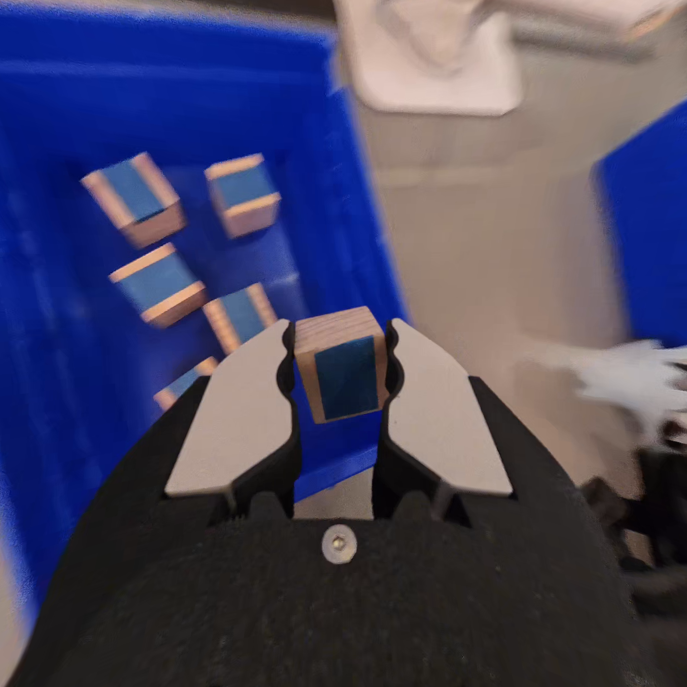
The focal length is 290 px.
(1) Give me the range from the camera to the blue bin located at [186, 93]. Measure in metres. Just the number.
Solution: 0.189
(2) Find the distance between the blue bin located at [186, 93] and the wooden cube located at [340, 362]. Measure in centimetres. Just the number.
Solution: 21.1
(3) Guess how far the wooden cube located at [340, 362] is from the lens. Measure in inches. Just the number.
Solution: 4.7
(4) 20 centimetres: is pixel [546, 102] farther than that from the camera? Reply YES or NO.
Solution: YES
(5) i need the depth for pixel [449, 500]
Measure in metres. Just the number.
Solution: 0.062
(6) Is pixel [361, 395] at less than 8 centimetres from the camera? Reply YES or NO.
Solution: NO
